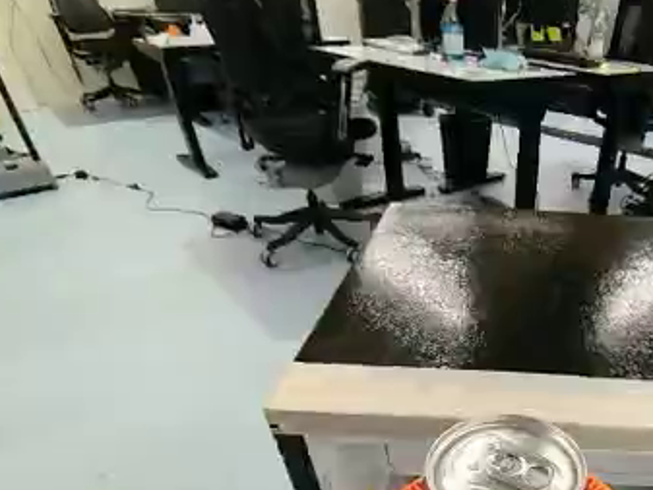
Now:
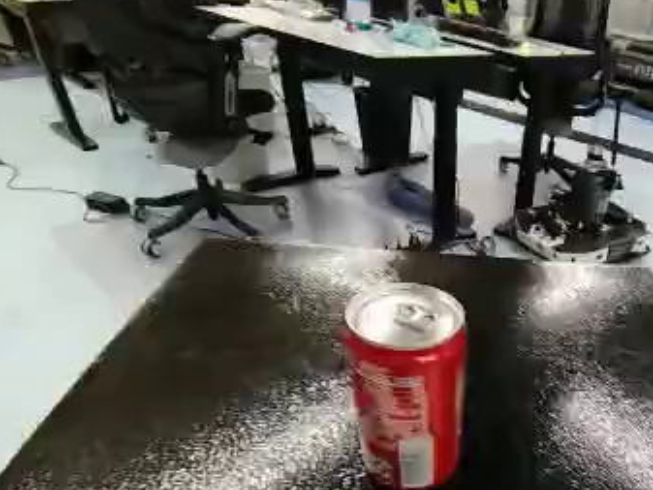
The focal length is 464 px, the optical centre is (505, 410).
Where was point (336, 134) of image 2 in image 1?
[420, 159]
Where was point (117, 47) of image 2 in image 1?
[249, 83]
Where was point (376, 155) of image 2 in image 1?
[456, 177]
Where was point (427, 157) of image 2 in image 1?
[505, 175]
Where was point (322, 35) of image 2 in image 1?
[423, 66]
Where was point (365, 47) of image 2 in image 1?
[461, 74]
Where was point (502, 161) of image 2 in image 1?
[575, 178]
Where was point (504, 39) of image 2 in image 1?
[585, 61]
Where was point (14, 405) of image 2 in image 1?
[163, 384]
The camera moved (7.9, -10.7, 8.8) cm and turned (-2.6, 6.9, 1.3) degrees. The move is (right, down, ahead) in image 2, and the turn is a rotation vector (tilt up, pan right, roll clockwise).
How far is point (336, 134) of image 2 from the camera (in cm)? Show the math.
Same point in image 1: (420, 159)
Lens distortion: small
Without the rotation = (420, 159) rotated by (2.6, -6.9, -1.3) degrees = (351, 125)
Disparity in x = 351 - 336 = 15 px
Pixels from centre = 351 - 505 = -154 px
Depth = (focal length * move right - pixels from centre * move ahead) / disparity = (464 * 7.9 - (-154) * 8.8) / 15 = (3665.6 - (-1355.2)) / 15 = 5020.8 / 15 = 334.7 cm
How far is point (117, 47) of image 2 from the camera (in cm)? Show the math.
Same point in image 1: (249, 83)
Lens distortion: too large to triangulate
Depth ~ 140.2 cm
